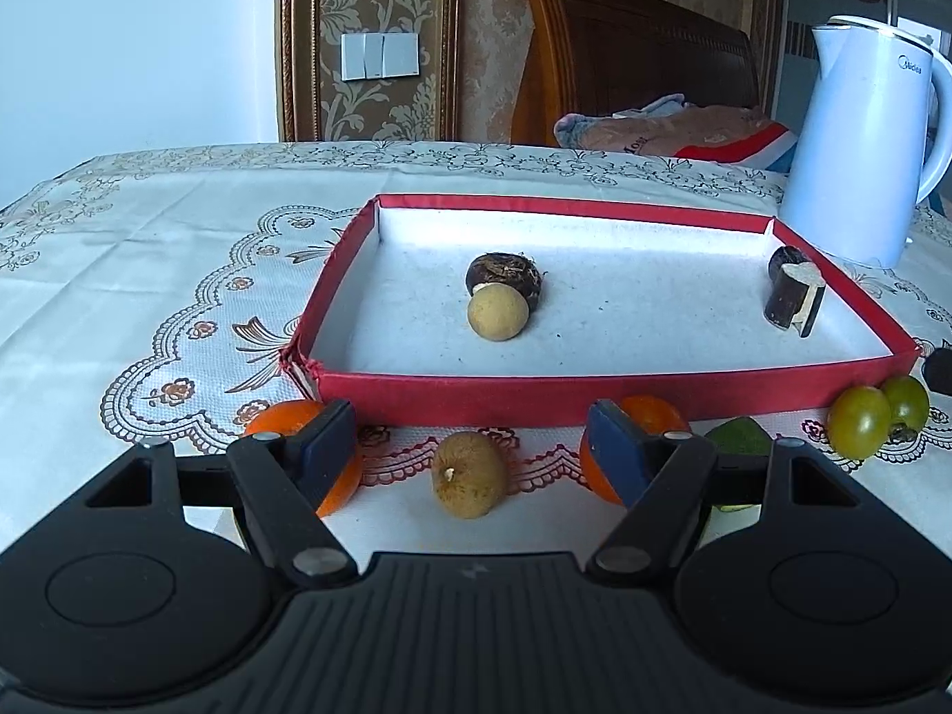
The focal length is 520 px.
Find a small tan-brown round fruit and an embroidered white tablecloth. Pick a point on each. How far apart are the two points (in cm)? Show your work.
Small tan-brown round fruit: pixel (468, 474), depth ≈ 16.1 cm
Embroidered white tablecloth: pixel (98, 310), depth ≈ 26.2 cm
Difference across the image ≈ 23.7 cm
Depth difference = 26.2 - 16.1 = 10.1 cm
Distance = sqrt(difference across the image^2 + depth difference^2) = sqrt(23.7^2 + 10.1^2) = 25.8 cm
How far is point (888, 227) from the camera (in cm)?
37.1
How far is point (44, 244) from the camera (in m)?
0.341
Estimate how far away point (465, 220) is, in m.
0.354
